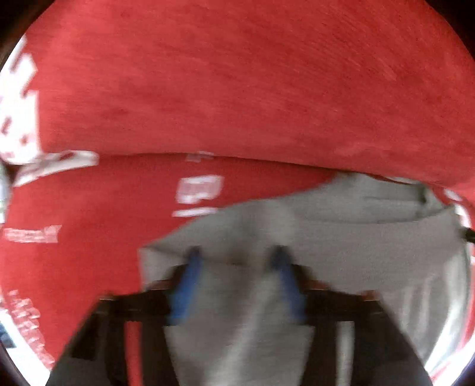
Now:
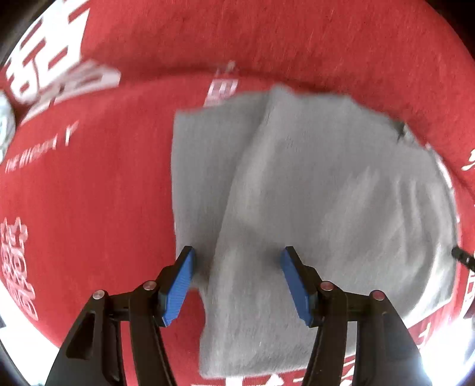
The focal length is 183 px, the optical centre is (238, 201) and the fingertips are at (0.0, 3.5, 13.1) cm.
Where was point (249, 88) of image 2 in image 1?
[234, 175]
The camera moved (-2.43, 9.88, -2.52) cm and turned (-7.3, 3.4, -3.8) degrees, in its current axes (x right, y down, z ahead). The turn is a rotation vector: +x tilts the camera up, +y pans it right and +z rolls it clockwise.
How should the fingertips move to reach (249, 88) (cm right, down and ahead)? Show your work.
Same point in image 1: (234, 175)
Lens distortion: too large to triangulate
Estimated depth ≈ 21.2 cm
Right of the camera ≈ 1.4 cm
Down from the camera ≈ -15.2 cm
Offset = (right, down, depth) − fingertips = (1.4, -15.2, 21.2) − (0.0, 3.5, 13.1) = (1.4, -18.7, 8.1) cm
Would the fingertips close on that exact spot? no
